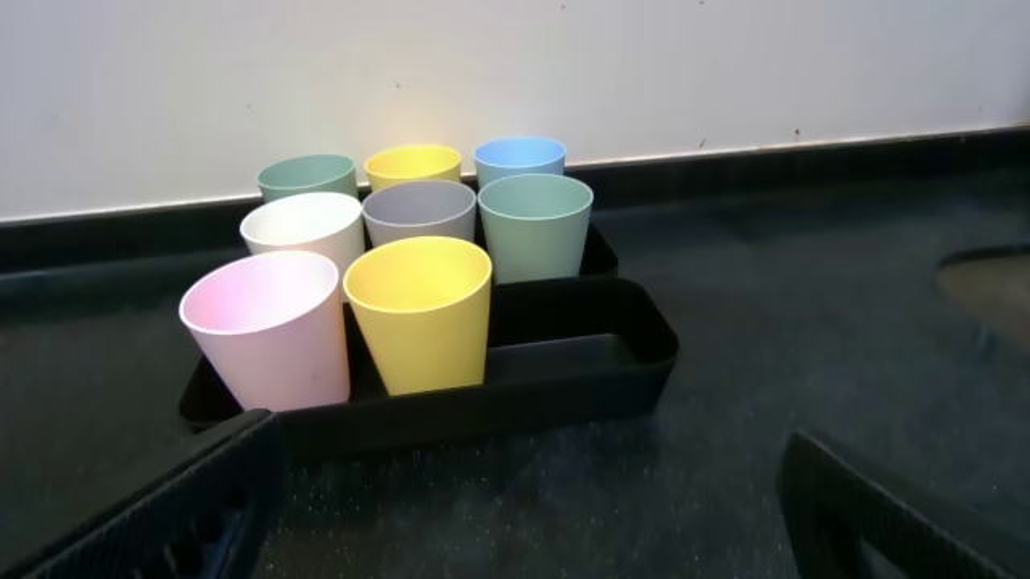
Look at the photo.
**Question:** Is the pink cup at [259, 311] neither right of the centre nor in the exact middle of the photo?
**Answer:** yes

**Question:** Which way, right or left, would the pink cup at [259, 311] travel in the picture if someone kicked it straight away from the yellow cup at [416, 282]?
**Answer:** left

